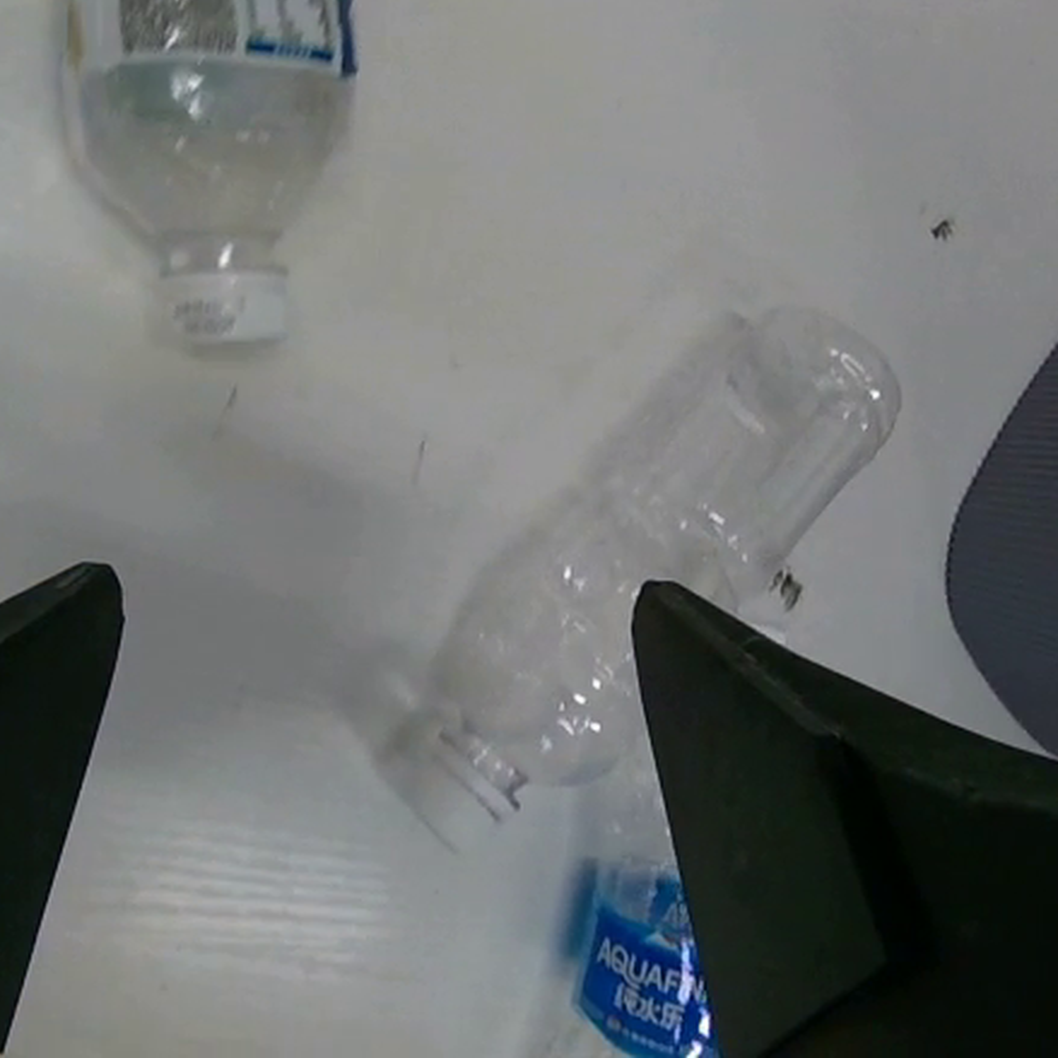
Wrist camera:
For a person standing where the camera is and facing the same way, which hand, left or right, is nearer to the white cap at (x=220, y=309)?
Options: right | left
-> left
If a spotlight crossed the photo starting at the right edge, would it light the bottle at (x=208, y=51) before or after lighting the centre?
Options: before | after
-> after
